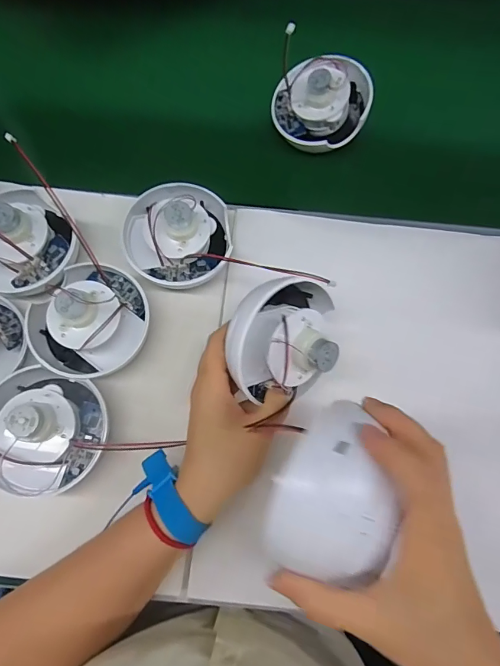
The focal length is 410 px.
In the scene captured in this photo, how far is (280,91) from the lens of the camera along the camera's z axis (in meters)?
0.463

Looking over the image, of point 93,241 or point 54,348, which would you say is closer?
point 54,348

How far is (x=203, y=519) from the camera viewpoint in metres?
0.290

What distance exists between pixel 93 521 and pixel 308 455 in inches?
9.96

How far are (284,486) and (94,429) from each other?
0.196 metres

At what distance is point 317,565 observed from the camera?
0.229 meters

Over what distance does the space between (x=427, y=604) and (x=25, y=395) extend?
1.053ft

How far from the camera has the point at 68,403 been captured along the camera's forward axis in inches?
13.63

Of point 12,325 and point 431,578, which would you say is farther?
point 12,325

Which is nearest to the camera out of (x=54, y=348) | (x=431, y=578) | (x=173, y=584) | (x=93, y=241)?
(x=431, y=578)

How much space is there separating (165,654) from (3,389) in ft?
0.798

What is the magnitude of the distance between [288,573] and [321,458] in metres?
0.069

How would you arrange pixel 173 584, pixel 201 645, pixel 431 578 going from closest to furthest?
pixel 431 578
pixel 201 645
pixel 173 584

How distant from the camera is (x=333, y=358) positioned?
0.315 metres

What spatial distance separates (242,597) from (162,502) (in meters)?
0.131

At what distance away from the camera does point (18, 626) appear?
11.19 inches

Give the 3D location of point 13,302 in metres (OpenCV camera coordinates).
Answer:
(-0.237, -0.031, 0.410)

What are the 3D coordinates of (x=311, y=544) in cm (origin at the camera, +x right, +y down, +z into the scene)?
(3.5, 11.9, 23.0)

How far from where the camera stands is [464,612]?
223mm

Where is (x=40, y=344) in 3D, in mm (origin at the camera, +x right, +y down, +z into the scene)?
(-192, 11, 374)

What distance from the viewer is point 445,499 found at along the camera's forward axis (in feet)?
0.772

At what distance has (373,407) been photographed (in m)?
0.260
